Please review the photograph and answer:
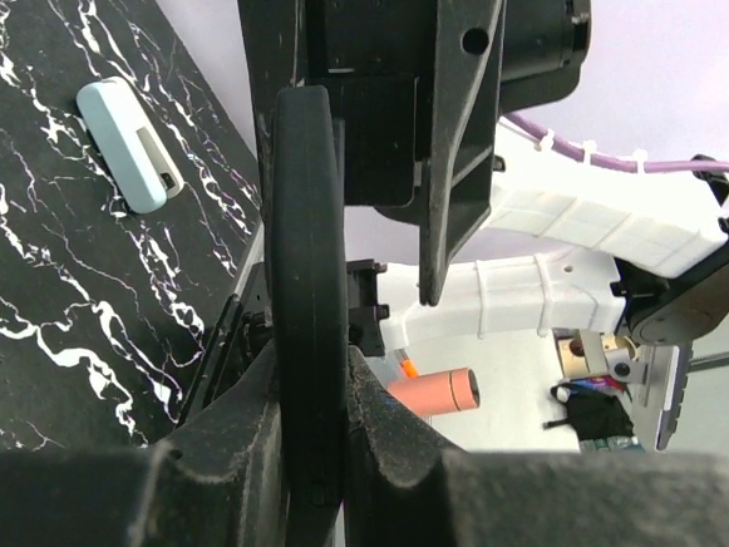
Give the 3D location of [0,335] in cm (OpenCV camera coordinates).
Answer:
(-21.1, 3.6, 29.7)

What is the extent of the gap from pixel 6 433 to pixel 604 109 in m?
0.66

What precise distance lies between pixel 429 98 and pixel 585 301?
0.30 meters

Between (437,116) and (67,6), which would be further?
(67,6)

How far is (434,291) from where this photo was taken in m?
0.15

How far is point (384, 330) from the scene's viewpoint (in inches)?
18.21

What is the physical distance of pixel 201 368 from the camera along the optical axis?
1.501 ft

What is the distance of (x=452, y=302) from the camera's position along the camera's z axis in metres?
0.46

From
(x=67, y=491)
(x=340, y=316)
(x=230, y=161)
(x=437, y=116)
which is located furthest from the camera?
(x=230, y=161)

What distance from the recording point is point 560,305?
0.44 meters

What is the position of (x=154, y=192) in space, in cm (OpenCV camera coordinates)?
(-16.8, -6.5, 42.3)

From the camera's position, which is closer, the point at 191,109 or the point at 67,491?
the point at 67,491

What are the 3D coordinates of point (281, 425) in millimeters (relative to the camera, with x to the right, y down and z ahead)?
(-14, 25, 89)

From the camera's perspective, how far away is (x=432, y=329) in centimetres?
46.8

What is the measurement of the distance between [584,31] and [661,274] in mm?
217

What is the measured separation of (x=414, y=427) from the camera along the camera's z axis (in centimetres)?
8.6

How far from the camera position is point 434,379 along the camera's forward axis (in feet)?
2.75

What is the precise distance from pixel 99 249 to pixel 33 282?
66mm

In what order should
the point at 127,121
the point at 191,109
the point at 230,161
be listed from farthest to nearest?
the point at 230,161
the point at 191,109
the point at 127,121

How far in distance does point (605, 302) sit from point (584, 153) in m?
0.13

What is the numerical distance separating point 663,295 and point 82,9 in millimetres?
516

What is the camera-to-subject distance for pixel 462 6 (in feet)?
0.55

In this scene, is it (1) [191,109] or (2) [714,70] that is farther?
(2) [714,70]
